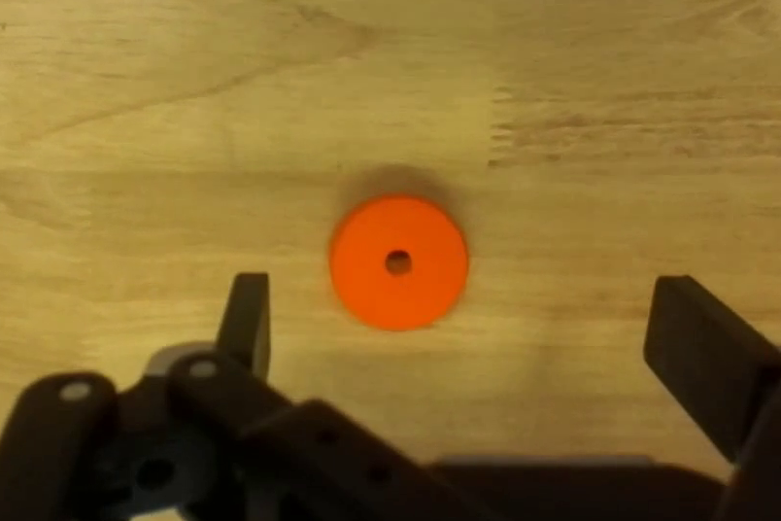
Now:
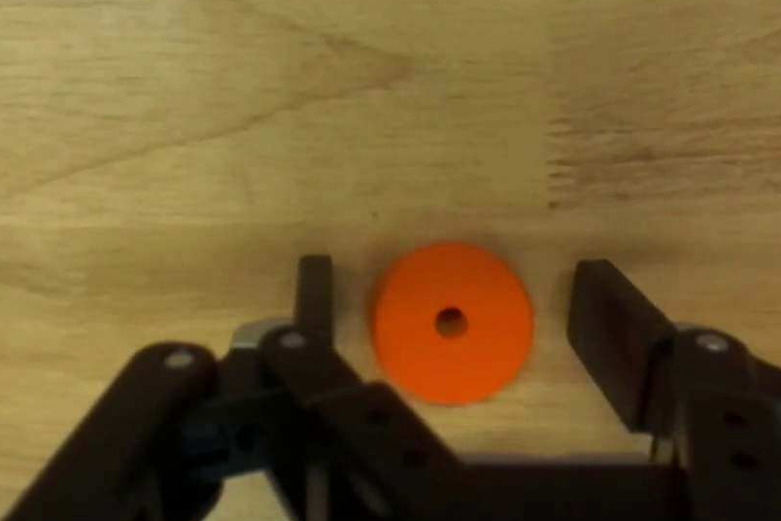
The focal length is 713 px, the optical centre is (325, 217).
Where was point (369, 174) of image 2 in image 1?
[335, 132]
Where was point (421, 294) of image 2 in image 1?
[374, 237]
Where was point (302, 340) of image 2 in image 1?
on the gripper
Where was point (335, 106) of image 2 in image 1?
[307, 71]
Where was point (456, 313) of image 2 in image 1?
[403, 254]
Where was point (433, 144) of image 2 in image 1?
[392, 107]
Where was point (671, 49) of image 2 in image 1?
[605, 28]
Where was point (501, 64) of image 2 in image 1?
[455, 37]
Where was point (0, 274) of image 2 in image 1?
[16, 209]
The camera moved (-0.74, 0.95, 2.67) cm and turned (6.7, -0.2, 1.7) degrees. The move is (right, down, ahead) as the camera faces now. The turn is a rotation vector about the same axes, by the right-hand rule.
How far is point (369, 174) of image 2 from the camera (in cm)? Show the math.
Same point in image 1: (335, 132)
Lens distortion: small
Without the rotation = (335, 132) rotated by (-6.7, 0.2, -1.7) degrees = (336, 215)
Shift in y = 215 - 174 = 41 px
Pixels from centre = 215 - 217 = -2 px
Depth = (focal length · move down - pixels from centre · move ahead) / shift = (713 · 0.95 - (-2) · 2.67) / 41 = (677.35 - (-5.34)) / 41 = 682.69 / 41 = 16.7 cm
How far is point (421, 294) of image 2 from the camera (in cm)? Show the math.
Same point in image 1: (374, 237)
Lens distortion: small
Without the rotation = (374, 237) rotated by (-6.7, 0.2, -1.7) degrees = (379, 320)
Shift in x = 379 - 421 = -42 px
Pixels from centre = 379 - 325 = 54 px
Depth = (focal length · move right - pixels from centre · move ahead) / shift = (713 · (-0.74) - 54 · 2.67) / (-42) = (-527.62 - 144.18) / (-42) = -671.8 / (-42) = 16.0 cm
